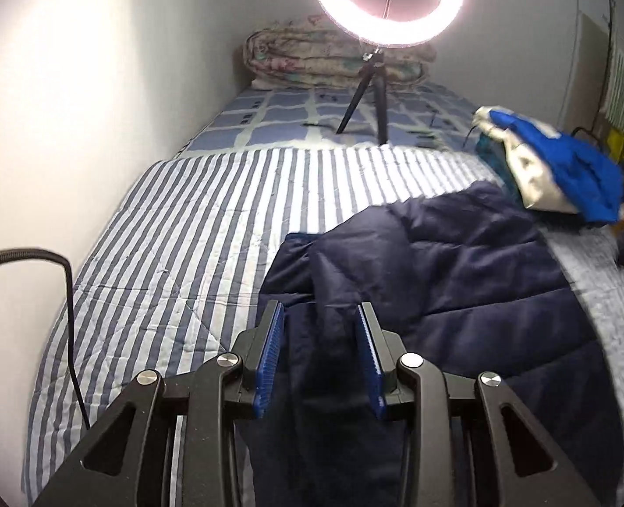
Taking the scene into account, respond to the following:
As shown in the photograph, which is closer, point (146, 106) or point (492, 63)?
point (146, 106)

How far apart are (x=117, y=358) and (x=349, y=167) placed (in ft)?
1.306

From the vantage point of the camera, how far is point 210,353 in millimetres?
200

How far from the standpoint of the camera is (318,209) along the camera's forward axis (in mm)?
329

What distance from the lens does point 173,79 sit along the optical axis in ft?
1.498

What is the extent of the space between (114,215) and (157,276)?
198mm

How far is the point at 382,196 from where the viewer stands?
0.342m

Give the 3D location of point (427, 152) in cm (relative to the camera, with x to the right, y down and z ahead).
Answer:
(21.7, -18.7, 44.7)

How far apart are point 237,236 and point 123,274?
0.146m

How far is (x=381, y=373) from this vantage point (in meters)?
0.070

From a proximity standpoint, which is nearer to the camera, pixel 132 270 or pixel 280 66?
pixel 132 270

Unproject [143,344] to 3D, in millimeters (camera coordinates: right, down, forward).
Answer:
(-153, 85, 201)

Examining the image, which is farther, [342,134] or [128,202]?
[342,134]

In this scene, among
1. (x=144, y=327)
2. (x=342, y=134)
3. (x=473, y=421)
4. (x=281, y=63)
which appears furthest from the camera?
(x=281, y=63)

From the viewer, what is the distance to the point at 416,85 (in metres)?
0.876

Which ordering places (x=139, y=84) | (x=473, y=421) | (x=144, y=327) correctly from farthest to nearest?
(x=139, y=84)
(x=144, y=327)
(x=473, y=421)

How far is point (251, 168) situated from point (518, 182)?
0.435 m

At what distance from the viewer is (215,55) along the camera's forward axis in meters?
0.634

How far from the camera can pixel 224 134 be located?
1.925ft

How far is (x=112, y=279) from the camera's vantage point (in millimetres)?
250

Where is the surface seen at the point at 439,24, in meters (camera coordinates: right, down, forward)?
(0.233, -0.414, 0.312)

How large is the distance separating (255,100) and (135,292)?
0.804 m

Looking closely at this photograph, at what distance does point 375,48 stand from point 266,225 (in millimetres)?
379
